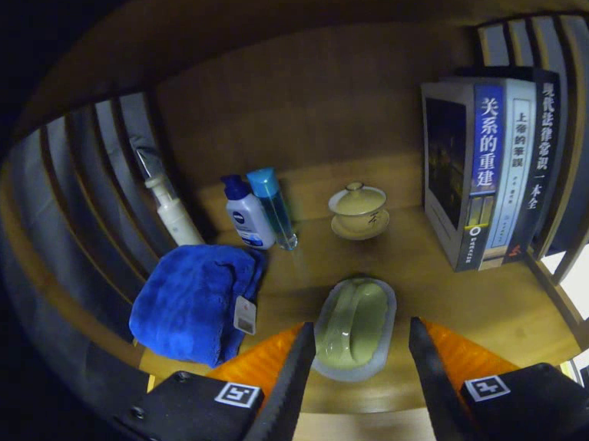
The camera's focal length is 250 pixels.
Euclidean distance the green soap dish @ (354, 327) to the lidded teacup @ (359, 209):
19.7 cm
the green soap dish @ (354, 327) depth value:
19.1 cm
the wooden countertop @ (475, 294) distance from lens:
22.1 cm
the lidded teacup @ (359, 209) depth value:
34.0 cm
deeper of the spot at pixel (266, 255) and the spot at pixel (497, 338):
The spot at pixel (266, 255)
